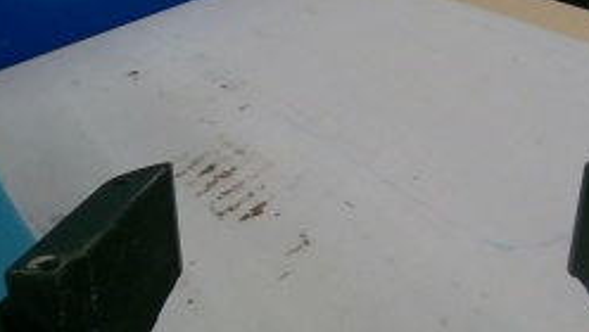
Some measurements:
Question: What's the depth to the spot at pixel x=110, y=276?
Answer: Close to 7.5 cm.

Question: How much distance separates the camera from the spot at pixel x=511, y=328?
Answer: I'd estimate 19.6 cm.

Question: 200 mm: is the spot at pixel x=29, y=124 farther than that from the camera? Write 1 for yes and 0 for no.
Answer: 1

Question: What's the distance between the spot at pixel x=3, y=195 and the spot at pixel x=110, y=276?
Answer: roughly 15.5 cm

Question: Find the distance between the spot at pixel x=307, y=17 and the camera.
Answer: Roughly 42.7 cm.

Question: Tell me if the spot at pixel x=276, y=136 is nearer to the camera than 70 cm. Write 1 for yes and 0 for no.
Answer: 1

